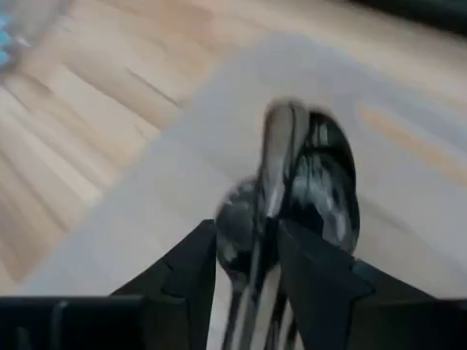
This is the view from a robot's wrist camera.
How far is it from the fingertips to the translucent bin seen at (x=399, y=244)? A rough figure will do.
Answer: 3 in
